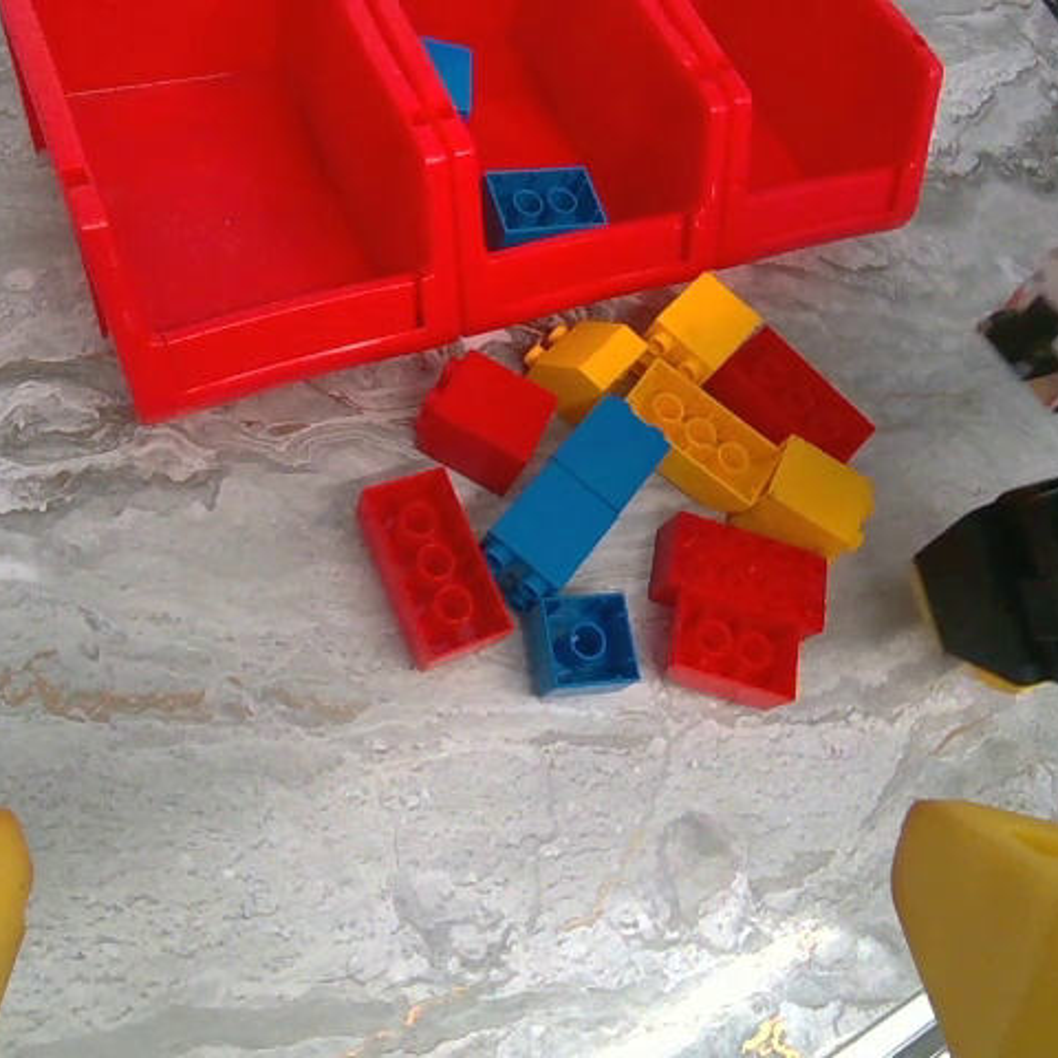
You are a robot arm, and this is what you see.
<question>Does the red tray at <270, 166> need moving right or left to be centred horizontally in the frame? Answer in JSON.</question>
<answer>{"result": "right"}</answer>
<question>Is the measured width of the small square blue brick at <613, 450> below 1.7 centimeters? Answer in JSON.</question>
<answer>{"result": false}</answer>
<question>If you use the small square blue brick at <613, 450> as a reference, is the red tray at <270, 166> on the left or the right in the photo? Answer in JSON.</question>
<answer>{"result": "left"}</answer>
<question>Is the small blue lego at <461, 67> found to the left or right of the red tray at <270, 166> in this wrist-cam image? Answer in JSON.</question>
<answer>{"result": "right"}</answer>
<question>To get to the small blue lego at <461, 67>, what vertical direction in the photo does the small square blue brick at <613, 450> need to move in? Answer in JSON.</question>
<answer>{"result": "up"}</answer>
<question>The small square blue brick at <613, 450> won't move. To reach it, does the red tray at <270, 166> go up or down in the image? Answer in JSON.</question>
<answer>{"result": "down"}</answer>
